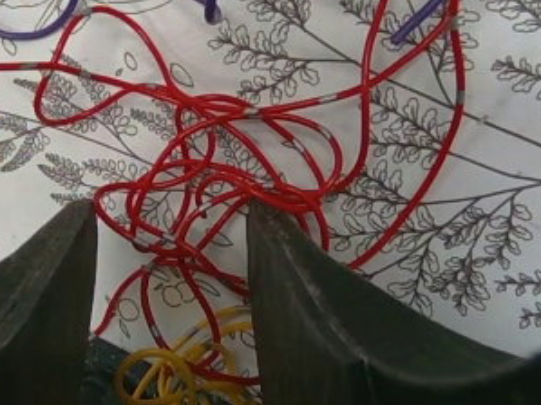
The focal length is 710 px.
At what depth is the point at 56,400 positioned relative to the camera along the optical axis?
0.333 feet

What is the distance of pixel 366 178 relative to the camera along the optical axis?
146mm

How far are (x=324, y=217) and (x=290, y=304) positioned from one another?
54 millimetres

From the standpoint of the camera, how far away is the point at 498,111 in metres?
0.136

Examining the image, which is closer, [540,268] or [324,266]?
[324,266]

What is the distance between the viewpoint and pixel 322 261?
0.362ft

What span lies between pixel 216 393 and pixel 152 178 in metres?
0.051

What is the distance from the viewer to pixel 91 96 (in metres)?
0.162

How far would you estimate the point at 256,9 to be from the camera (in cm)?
14.6

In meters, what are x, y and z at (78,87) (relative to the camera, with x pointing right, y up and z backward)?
(-0.045, 0.027, -0.163)

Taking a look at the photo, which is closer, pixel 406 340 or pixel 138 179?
pixel 406 340

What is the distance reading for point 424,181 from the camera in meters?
0.143

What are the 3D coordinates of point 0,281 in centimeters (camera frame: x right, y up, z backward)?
(-3.7, -1.1, -9.6)

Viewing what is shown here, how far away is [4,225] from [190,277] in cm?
5.3

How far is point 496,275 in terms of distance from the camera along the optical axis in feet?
0.468

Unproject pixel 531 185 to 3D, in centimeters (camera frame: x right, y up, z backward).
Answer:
(4.7, 0.4, -13.7)

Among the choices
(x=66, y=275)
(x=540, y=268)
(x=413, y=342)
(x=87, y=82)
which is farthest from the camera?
(x=87, y=82)

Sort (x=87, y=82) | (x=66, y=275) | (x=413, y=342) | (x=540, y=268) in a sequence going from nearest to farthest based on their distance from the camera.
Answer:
(x=413, y=342) < (x=66, y=275) < (x=540, y=268) < (x=87, y=82)

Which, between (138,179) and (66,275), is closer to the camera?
(66,275)

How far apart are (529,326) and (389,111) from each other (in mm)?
48

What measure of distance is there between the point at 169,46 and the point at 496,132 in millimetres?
69

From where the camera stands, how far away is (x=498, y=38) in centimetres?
13.4

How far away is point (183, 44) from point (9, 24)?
0.048m
